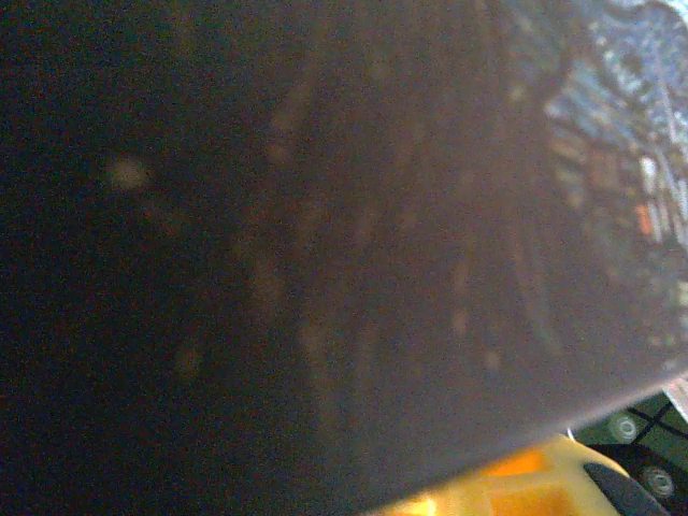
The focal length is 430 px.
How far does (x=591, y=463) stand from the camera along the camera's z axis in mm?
64

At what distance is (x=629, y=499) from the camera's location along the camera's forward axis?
0.183ft
